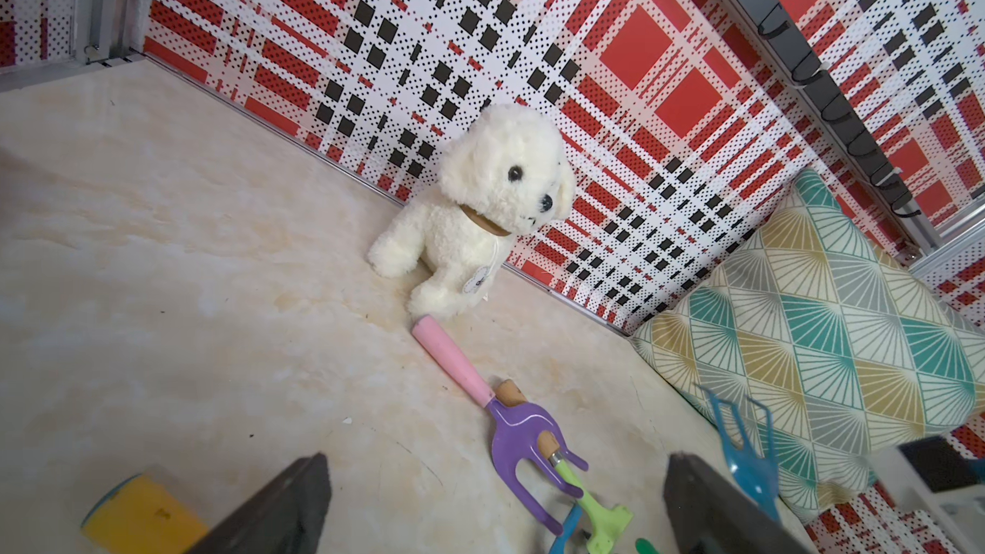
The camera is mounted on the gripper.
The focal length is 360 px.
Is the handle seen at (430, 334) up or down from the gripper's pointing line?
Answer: down
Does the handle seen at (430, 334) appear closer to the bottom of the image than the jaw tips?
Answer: no
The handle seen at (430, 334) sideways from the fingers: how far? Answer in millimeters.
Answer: left by 64 millimeters
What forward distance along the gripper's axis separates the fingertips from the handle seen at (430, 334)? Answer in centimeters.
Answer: 23.0 centimeters
